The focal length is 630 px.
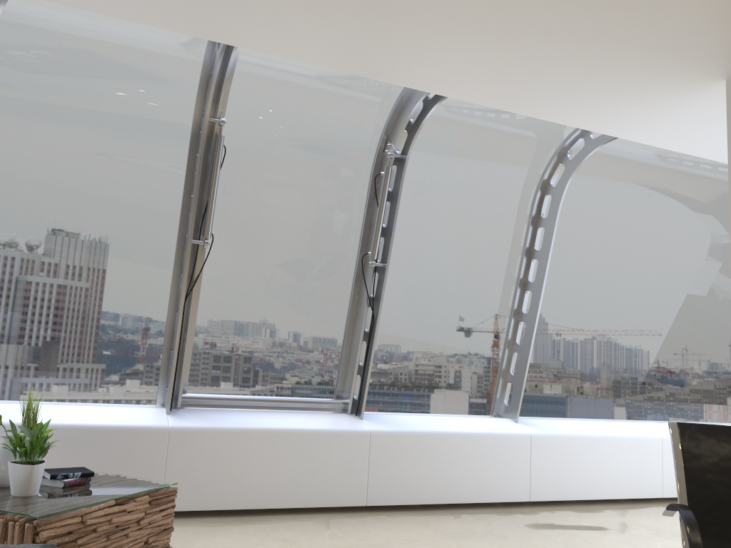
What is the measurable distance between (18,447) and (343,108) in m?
3.17

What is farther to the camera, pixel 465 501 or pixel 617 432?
pixel 617 432

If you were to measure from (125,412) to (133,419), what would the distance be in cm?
12

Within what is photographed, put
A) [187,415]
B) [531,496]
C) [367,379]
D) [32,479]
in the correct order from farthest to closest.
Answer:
[531,496] > [367,379] > [187,415] > [32,479]

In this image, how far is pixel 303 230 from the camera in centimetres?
511

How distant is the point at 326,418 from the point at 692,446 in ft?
9.46

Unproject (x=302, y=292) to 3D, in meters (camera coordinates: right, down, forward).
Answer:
(-0.52, 0.16, 5.20)

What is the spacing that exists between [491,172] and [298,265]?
1.90 m

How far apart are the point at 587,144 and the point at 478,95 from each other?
1.65 m

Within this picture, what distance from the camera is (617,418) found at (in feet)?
21.7

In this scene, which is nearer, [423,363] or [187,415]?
[187,415]

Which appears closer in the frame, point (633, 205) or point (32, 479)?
point (32, 479)

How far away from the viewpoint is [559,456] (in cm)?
568

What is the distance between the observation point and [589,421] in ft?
20.4

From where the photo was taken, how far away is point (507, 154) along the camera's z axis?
18.0 feet

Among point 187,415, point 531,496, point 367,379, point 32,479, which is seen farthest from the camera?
point 531,496

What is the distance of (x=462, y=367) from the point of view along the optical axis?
586 cm

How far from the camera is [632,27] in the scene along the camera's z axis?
126 inches

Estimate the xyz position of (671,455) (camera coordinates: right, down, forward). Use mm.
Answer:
(2981, 1771, 6170)

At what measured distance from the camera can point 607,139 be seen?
508 cm

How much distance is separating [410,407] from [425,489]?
2.62ft

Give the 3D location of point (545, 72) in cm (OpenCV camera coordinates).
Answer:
(106, -119, 372)

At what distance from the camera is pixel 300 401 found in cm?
518
